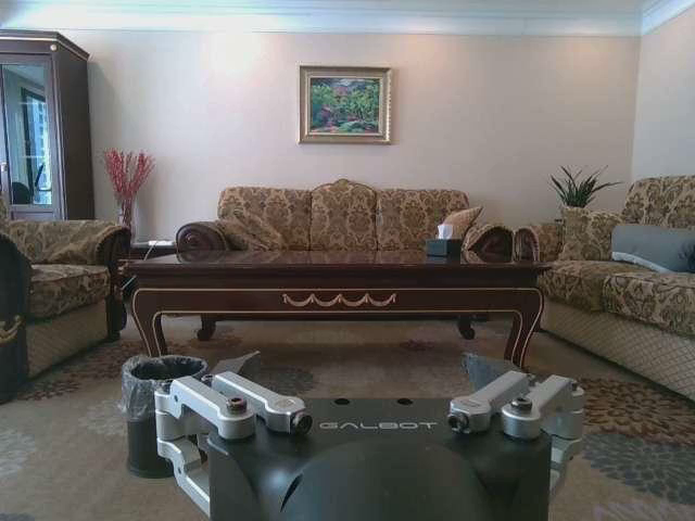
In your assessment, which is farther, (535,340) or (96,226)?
(535,340)

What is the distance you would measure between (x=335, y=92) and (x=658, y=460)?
3293 mm

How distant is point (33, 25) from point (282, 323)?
3313 millimetres

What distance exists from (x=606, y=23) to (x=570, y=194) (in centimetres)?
156.5

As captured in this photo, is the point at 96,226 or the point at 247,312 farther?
the point at 96,226

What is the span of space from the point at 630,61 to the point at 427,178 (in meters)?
2.04

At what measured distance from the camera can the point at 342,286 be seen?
5.571ft

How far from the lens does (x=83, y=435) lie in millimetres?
1321

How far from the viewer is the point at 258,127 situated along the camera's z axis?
11.949 feet

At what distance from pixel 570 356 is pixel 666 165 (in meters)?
2.33

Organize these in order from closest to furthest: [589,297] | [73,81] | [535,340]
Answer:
1. [589,297]
2. [535,340]
3. [73,81]

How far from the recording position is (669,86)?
3387 millimetres

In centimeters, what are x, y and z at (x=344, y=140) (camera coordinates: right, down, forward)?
(2.3, -105.3, 366.1)

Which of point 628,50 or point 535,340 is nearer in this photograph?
point 535,340

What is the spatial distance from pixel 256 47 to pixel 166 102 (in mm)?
898

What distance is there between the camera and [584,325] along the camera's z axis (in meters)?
2.10

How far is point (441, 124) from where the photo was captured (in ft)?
12.05

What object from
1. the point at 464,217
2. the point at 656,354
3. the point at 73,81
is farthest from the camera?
the point at 73,81

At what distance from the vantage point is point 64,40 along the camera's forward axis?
320.0cm

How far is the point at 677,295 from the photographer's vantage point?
1499 millimetres

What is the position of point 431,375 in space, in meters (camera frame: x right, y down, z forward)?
(0.392, 0.493, 1.863)

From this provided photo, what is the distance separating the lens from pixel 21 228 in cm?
222.9

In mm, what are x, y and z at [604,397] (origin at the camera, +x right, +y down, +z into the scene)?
(1004, 518, 1614)
